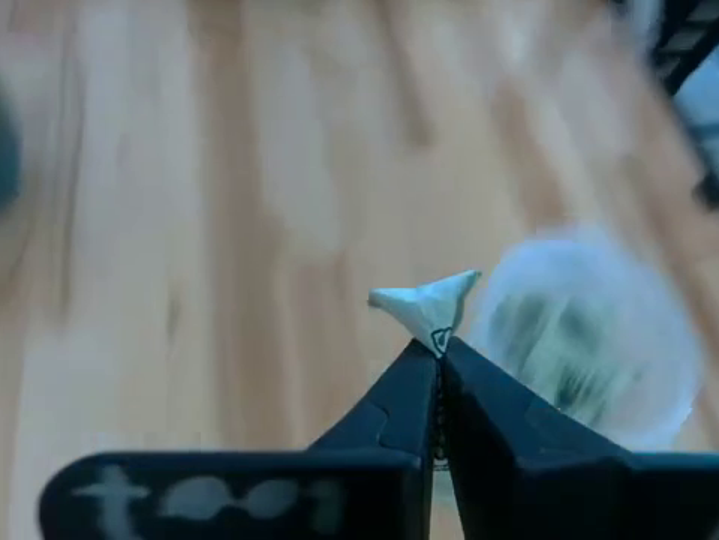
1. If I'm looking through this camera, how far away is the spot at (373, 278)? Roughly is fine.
Roughly 31 centimeters from the viewpoint.
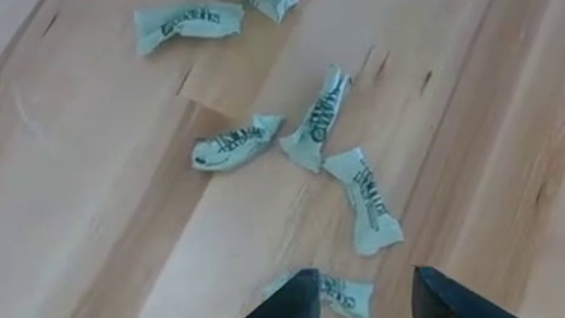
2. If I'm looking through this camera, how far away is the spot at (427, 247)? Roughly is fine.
Roughly 25 centimeters from the viewpoint.
